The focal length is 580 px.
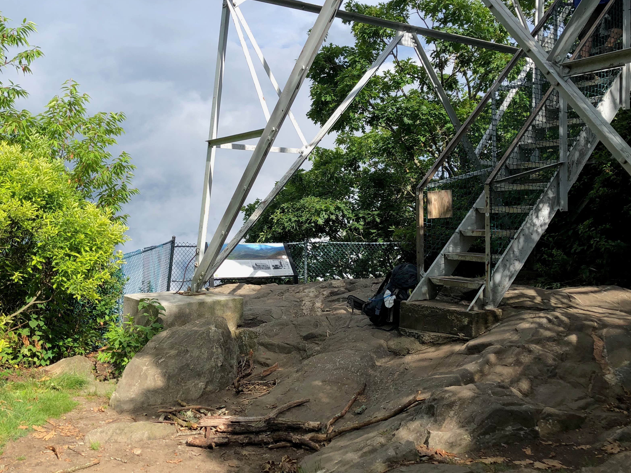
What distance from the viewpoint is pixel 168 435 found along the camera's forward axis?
5503 millimetres

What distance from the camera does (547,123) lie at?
7.76 metres

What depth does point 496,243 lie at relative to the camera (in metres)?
8.34

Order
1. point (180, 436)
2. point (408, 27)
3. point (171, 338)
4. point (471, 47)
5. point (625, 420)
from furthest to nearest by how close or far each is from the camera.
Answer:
point (471, 47) → point (408, 27) → point (171, 338) → point (180, 436) → point (625, 420)

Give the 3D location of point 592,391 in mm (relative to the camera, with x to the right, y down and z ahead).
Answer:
(2288, 1280, 4848)

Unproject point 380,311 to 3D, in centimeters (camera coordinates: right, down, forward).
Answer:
(84, 98, 754)

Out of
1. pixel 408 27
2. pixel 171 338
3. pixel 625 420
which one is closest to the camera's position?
pixel 625 420

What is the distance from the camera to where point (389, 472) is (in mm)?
3551

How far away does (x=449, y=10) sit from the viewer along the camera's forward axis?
59.2 feet

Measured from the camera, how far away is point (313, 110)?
64.3 ft

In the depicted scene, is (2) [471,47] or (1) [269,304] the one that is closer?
(1) [269,304]

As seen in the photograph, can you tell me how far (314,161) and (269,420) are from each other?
674 inches

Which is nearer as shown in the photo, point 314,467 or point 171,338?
point 314,467

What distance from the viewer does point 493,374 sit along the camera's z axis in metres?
5.05

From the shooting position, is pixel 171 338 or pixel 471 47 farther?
pixel 471 47

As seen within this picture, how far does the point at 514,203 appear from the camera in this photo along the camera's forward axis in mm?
8705

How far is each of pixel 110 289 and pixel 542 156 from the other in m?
6.57

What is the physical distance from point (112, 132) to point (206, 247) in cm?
359

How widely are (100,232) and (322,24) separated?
3816 mm

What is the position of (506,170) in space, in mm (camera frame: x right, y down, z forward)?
(2500, -868, 7636)

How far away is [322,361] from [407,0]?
15154mm

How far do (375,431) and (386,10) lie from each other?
17031mm

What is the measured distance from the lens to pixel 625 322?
5655 millimetres
